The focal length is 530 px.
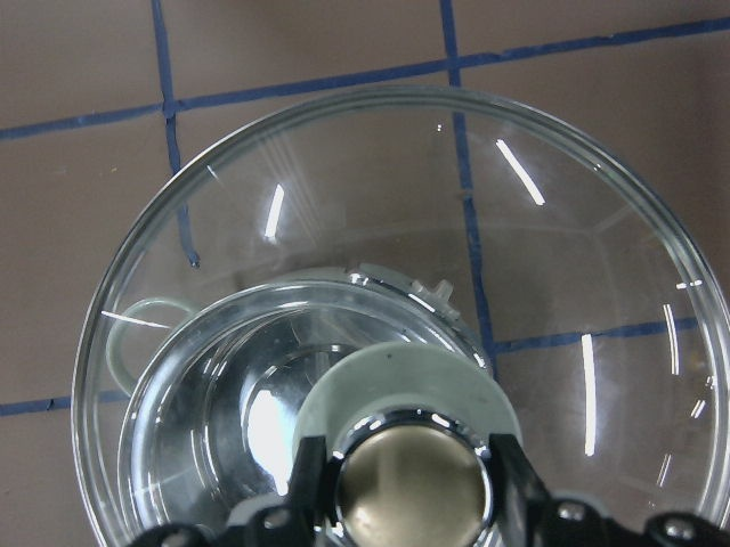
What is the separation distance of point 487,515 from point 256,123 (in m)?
0.15

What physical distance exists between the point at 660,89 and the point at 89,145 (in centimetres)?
48.3

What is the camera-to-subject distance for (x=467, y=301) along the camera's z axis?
44.0 centimetres

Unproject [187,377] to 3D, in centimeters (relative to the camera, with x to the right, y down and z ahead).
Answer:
(-8.7, 5.1, 24.9)

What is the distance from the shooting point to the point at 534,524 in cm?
11.6

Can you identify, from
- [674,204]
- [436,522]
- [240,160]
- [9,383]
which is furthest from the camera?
[9,383]

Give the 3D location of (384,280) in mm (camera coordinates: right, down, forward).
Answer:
(7, 6, 281)

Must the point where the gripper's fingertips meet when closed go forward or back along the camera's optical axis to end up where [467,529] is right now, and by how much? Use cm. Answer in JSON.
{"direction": "back", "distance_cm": 2.2}

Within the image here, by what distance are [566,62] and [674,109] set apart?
3.80 inches

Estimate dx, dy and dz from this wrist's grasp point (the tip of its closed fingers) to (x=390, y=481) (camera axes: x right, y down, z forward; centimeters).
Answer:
(-0.6, -0.4, -2.0)

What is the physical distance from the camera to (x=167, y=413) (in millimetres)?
239

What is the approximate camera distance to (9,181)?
45.7cm

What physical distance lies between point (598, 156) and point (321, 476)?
0.15 m

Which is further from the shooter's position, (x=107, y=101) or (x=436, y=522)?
(x=107, y=101)

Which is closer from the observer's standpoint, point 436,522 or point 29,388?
point 436,522

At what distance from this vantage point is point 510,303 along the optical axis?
0.44m

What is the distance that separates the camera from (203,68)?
448 millimetres

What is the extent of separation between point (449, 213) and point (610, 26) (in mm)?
202

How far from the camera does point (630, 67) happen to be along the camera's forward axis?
0.43 meters

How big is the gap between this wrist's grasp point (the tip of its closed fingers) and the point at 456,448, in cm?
2.6

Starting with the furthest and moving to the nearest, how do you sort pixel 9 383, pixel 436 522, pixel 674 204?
pixel 9 383, pixel 674 204, pixel 436 522

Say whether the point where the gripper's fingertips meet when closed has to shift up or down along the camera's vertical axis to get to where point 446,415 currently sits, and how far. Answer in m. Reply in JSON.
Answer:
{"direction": "up", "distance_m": 0.020}

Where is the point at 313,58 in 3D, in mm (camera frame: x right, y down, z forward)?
(-49, -178, 444)

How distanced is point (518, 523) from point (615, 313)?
1.151 ft

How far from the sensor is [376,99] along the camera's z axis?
0.648 feet

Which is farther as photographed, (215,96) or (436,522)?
(215,96)

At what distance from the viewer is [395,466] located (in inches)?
5.53
